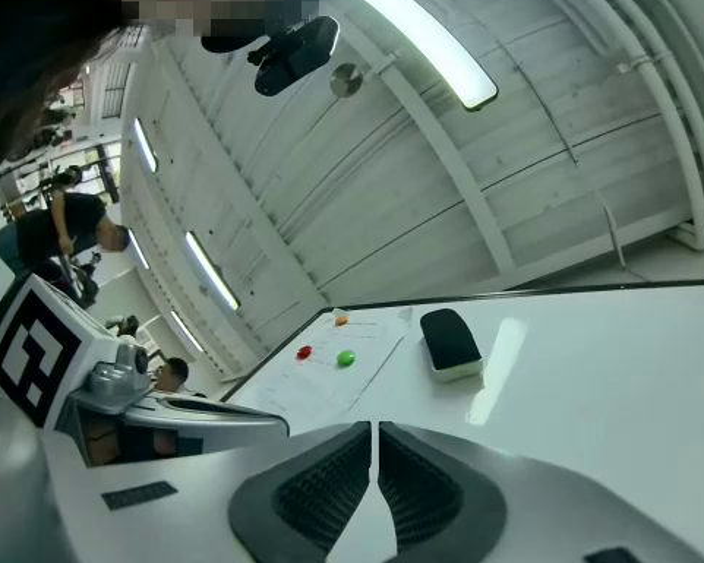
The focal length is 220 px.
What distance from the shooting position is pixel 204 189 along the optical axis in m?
2.647

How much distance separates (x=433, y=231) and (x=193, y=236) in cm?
291.8

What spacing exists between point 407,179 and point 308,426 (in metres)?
1.584

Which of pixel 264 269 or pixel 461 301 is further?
pixel 264 269

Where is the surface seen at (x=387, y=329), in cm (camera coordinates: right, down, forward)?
(6.1, 8.4, 37.3)

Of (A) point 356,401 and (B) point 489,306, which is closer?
(A) point 356,401

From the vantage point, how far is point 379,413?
0.210 meters

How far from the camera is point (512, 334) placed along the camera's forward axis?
243 mm

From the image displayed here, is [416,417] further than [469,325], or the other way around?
[469,325]

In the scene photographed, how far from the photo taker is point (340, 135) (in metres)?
1.558

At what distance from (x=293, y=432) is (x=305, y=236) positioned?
6.728ft

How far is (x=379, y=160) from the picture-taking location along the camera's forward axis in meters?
1.499

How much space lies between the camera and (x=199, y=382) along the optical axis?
516.6cm

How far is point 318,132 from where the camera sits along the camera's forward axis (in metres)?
1.628

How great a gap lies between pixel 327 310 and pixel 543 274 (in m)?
1.292

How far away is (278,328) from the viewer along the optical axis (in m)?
3.113

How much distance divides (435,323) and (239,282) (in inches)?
132.46

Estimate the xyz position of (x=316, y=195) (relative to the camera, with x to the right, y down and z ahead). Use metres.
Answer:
(-0.307, -0.748, 1.881)

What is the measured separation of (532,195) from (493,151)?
35.7 cm

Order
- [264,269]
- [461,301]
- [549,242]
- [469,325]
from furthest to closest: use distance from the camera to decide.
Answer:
[264,269], [549,242], [461,301], [469,325]

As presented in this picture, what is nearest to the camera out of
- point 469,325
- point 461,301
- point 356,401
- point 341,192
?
point 356,401

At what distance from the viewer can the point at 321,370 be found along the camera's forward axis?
326mm

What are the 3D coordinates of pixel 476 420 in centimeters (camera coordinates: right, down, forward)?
(11.2, 12.5, 15.8)
